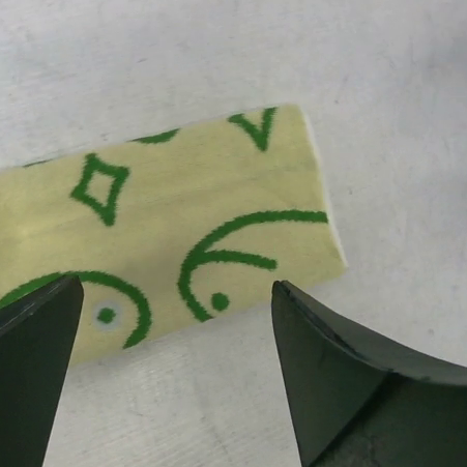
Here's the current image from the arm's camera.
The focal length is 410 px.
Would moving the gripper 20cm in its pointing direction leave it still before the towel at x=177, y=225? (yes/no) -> No.
